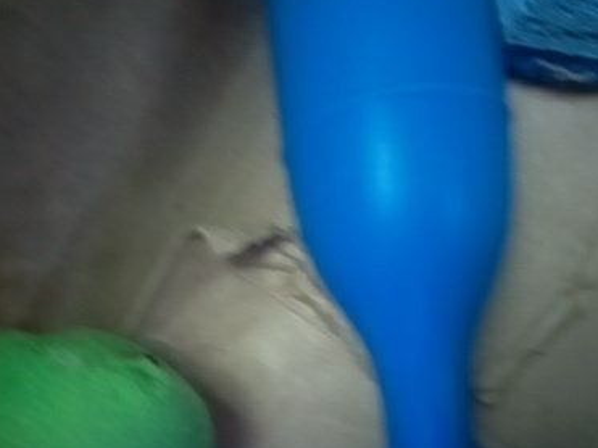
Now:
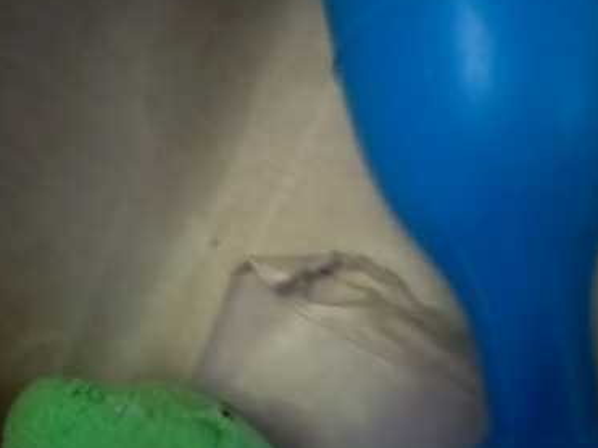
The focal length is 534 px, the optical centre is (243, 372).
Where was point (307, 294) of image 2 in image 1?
[245, 260]
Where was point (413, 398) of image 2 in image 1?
[318, 351]
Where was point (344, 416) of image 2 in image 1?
[262, 360]
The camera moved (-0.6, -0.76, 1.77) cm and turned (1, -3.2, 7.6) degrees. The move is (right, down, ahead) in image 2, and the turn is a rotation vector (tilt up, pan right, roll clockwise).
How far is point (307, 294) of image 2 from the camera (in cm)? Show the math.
Same point in image 1: (245, 260)
Lens distortion: small
Without the rotation = (245, 260) rotated by (-1, 3.2, -7.6) degrees = (261, 268)
Shift in x = 261 − 307 = -46 px
Pixels from centre = 261 − 243 = 18 px
Depth = (focal length × move right − pixels from centre × move ahead) ÷ shift = (534 × (-0.6) − 18 × 1.77) ÷ (-46) = (-320.4 − 31.86) ÷ (-46) = -352.26 ÷ (-46) = 7.7 cm
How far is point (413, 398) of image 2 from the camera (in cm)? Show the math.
Same point in image 1: (318, 351)
Lens distortion: small
Without the rotation = (318, 351) rotated by (-1, 3.2, -7.6) degrees = (346, 348)
Shift in x = 346 − 413 = -67 px
Pixels from centre = 346 − 243 = 103 px
Depth = (focal length × move right − pixels from centre × move ahead) ÷ shift = (534 × (-0.6) − 103 × 1.77) ÷ (-67) = (-320.4 − 182.31) ÷ (-67) = -502.71 ÷ (-67) = 7.5 cm
